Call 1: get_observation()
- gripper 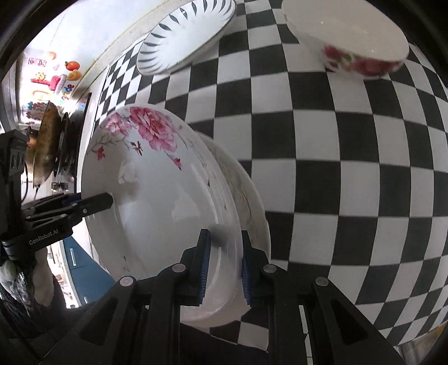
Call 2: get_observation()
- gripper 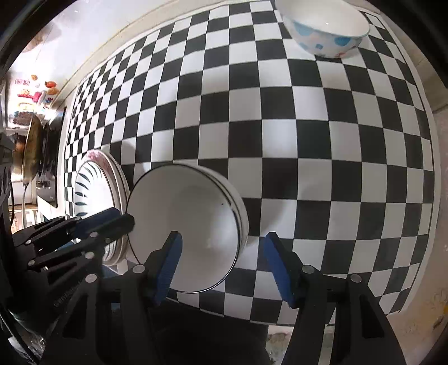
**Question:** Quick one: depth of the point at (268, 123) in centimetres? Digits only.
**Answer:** 15.4

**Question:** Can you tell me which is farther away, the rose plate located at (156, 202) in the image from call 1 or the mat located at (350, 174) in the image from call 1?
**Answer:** rose plate

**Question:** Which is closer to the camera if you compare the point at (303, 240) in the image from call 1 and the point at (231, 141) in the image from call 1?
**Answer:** point at (303, 240) in the image from call 1

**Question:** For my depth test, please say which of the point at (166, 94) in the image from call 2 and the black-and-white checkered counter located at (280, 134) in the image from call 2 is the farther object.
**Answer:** point at (166, 94) in the image from call 2

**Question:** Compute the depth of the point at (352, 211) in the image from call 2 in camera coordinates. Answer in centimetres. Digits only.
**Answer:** 12.9

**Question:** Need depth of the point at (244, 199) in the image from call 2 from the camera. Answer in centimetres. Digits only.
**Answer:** 16.5

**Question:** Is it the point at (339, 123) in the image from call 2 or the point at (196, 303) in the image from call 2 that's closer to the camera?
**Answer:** point at (339, 123) in the image from call 2

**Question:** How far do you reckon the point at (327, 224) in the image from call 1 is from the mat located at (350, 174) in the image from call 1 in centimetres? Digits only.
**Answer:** 4.8

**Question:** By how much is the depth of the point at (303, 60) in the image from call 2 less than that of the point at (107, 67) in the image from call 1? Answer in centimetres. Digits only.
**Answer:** 20.0

